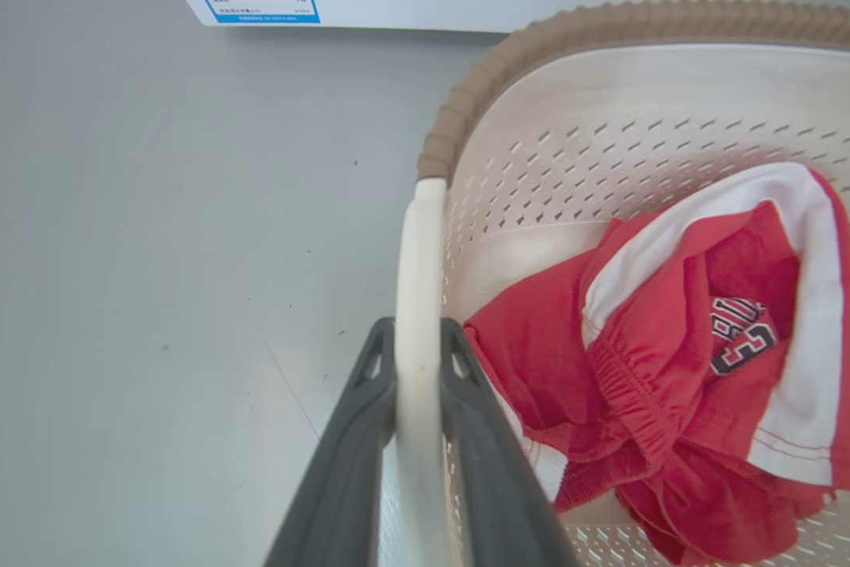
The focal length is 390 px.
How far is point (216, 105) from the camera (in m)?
0.290
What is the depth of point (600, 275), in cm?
18.3
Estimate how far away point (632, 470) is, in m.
0.167
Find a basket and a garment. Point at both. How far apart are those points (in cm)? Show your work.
Basket: pixel (633, 99), depth ≈ 15.0 cm
Garment: pixel (671, 351), depth ≈ 16.1 cm
Difference in the image plane ≈ 10.4 cm
Depth difference = 16.1 − 15.0 = 1.1 cm
Total distance = √(difference in the image plane² + depth difference²) = √(10.4² + 1.1²) = 10.5 cm
